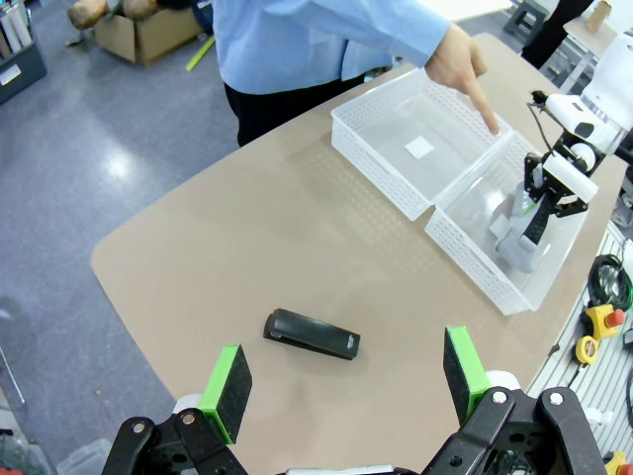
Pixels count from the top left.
Q: What's your best estimate of how long the stapler is in inches? Reply in plain English.
A: End to end, the stapler spans about 4.6 inches.
Q: How much is the width of the stapler in inches? Reply in plain English.
A: The true width of the stapler is 1.5 inches.
